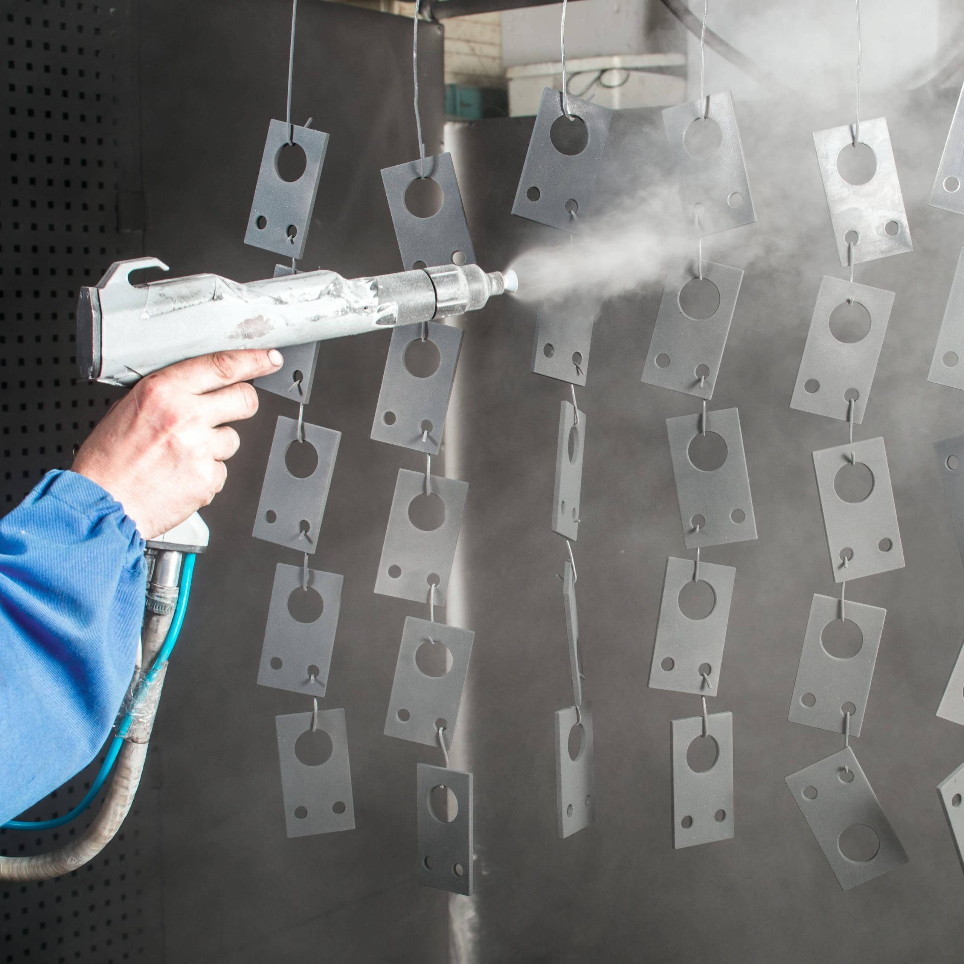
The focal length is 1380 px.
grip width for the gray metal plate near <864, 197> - 0.06 metres
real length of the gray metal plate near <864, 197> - 0.10 metres
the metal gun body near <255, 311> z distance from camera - 1.02 metres
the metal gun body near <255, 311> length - 0.32 metres
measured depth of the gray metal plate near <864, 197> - 1.06 metres
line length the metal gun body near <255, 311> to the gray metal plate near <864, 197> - 0.47 metres
